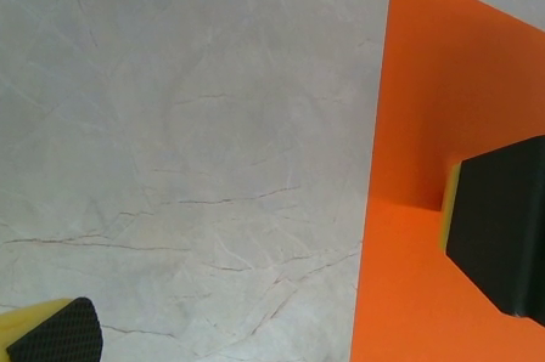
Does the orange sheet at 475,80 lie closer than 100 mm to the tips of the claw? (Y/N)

N

